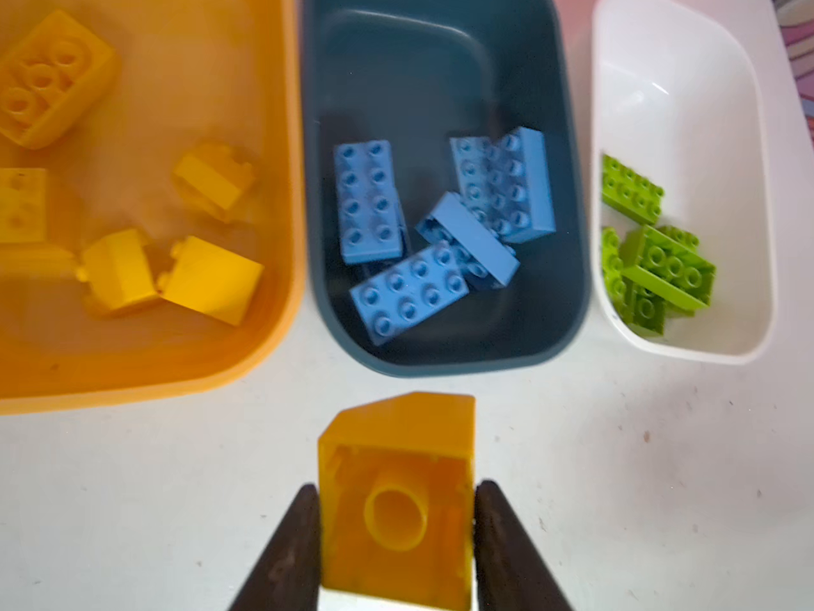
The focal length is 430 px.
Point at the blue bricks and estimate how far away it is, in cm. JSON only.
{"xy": [373, 210], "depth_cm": 23.6}
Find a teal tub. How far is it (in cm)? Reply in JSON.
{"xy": [439, 361], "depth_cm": 22.5}
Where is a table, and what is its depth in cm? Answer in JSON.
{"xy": [39, 522], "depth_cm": 20.7}
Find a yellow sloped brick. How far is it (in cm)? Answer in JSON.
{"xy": [399, 437], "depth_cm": 8.5}
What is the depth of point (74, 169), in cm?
23.4
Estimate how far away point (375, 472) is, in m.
0.084
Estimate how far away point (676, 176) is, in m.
0.376
